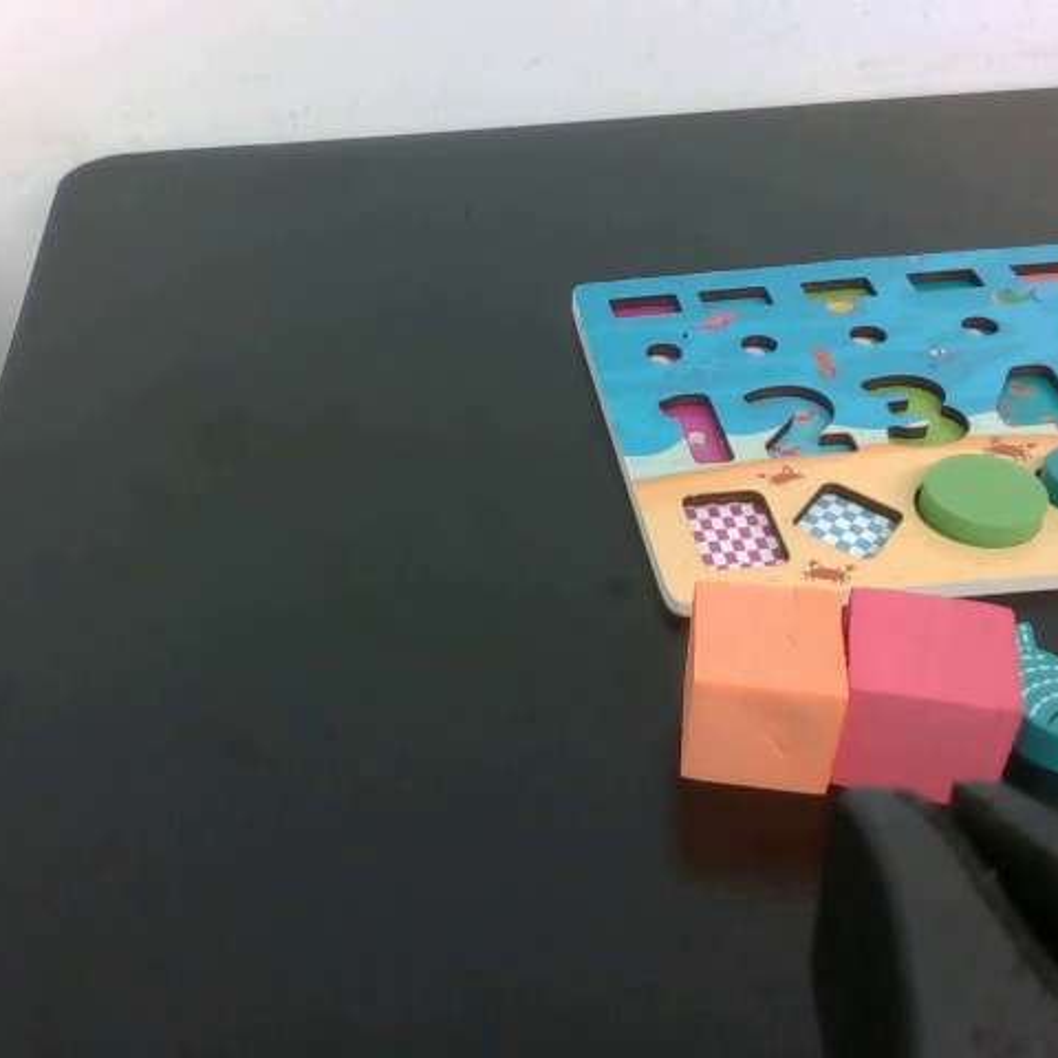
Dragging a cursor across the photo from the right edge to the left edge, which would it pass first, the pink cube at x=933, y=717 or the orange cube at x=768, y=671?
the pink cube
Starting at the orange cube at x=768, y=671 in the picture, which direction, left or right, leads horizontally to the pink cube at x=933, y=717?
right
